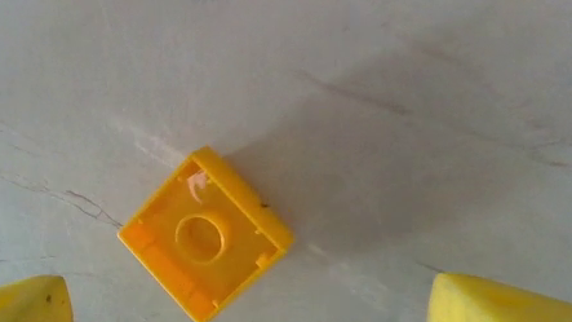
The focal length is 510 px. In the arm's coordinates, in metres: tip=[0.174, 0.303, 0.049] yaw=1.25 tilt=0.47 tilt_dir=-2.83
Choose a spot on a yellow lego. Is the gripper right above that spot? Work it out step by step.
Yellow lego: at (204, 234)
Going straight down, the gripper lands at: (281, 251)
Gap right in the picture ≈ -0.021 m
Gap up in the picture ≈ 0.002 m
Picture right, in the arm's axes = (cos(yaw), sin(yaw)) = (cos(1.25), sin(1.25)) = (0.315, 0.949)
Picture up, in the arm's axes = (-sin(yaw), cos(yaw)) = (-0.949, 0.315)
Move = gap right * picture right + gap up * picture up = -0.021 * (0.315, 0.949) + 0.002 * (-0.949, 0.315) = (-0.009, -0.019) m
Target = tip + move = (0.174, 0.303) + (-0.009, -0.019) = (0.165, 0.284) m
Length of the move = sqrt((-0.009)^2 + (-0.019)^2) = 0.021 m
Lined up (within 0.02 m)? 0.021 >= 0.02, so no
